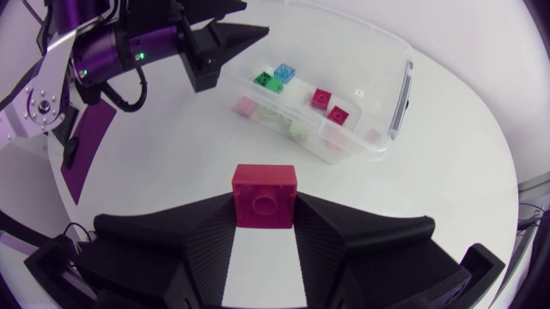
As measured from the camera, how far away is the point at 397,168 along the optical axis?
31.0 centimetres

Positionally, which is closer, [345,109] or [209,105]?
[345,109]

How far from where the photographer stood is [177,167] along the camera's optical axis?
368 mm

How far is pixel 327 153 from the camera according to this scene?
0.299m

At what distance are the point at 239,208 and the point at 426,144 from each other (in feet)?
1.364

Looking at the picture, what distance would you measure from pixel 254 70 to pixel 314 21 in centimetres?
17.6

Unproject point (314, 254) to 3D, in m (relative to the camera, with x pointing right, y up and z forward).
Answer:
(0.017, -0.041, 0.063)

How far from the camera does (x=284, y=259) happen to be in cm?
28.8

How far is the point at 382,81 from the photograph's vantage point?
0.264m

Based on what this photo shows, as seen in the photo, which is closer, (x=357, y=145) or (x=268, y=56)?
(x=357, y=145)

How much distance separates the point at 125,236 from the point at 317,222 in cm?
5.9

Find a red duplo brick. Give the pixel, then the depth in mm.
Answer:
(264,193), 91 mm

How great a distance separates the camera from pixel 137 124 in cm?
42.3

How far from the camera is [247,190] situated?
0.304ft

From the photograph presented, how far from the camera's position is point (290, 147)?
352mm

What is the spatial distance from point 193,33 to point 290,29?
215 mm

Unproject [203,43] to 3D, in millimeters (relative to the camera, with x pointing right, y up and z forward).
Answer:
(-52, 82, 137)

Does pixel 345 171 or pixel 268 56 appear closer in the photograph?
pixel 345 171
